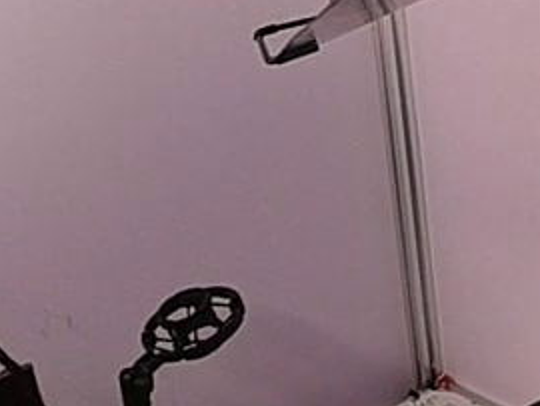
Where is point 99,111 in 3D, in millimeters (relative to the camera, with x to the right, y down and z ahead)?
(-181, -96, 702)

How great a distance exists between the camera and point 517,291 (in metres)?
0.72

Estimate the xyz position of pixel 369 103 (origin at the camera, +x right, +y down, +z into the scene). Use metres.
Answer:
(0.121, -0.124, 0.832)

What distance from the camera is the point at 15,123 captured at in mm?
668

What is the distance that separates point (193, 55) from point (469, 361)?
0.50 metres

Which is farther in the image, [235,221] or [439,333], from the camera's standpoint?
[439,333]

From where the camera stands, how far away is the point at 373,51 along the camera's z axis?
829 mm

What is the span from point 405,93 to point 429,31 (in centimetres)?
8.9

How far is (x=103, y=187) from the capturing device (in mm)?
713

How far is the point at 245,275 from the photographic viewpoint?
2.587 feet

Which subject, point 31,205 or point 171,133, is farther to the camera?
point 171,133

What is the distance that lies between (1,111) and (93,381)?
0.991ft

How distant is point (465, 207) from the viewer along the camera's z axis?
77.3cm

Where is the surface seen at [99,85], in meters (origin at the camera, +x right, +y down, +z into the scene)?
(-0.182, -0.123, 0.700)

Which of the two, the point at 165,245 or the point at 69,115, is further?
the point at 165,245

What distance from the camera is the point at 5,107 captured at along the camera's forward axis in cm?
66.2

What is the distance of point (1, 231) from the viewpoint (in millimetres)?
672

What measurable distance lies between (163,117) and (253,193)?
137 millimetres

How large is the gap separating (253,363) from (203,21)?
39.8 cm

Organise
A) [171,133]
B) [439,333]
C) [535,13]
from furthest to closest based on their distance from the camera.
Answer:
[439,333] → [171,133] → [535,13]

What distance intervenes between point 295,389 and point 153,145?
1.130ft

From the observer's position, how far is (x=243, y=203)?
77.9 cm

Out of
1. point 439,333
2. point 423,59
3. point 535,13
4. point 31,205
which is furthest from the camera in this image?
point 439,333
